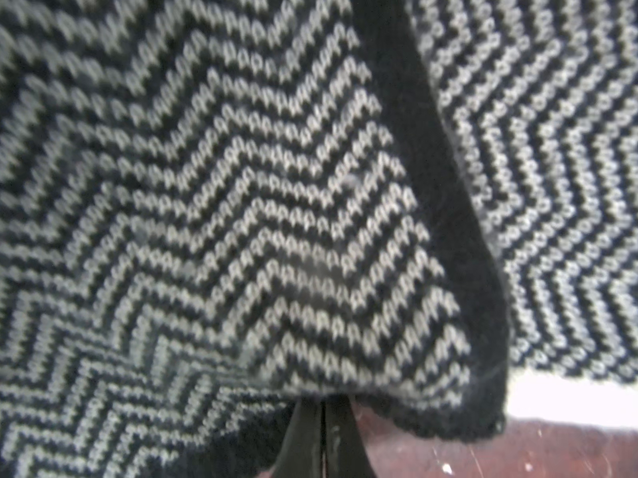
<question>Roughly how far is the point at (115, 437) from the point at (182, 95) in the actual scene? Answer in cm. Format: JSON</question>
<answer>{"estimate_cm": 10.3}</answer>
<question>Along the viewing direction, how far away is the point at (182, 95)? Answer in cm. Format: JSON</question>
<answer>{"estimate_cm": 7.3}</answer>
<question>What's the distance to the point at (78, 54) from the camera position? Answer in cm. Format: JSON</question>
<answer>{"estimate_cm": 7.1}</answer>
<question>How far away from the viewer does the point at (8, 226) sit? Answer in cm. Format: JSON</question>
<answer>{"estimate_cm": 7.8}</answer>
